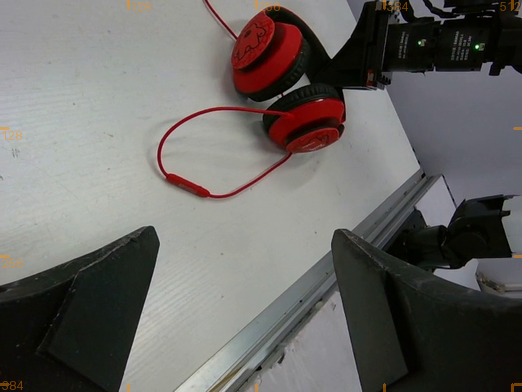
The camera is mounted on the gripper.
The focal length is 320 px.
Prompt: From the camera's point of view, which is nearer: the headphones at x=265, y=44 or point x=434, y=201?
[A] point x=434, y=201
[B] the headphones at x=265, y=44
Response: B

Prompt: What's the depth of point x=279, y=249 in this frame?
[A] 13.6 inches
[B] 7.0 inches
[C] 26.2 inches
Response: A

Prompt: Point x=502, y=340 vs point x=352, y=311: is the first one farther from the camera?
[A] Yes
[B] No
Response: B

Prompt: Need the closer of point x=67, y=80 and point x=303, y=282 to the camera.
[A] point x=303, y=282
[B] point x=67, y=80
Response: B

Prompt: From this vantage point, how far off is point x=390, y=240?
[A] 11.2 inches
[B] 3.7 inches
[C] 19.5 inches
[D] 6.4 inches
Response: C

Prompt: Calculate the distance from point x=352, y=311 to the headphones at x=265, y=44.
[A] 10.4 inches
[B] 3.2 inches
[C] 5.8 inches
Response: A

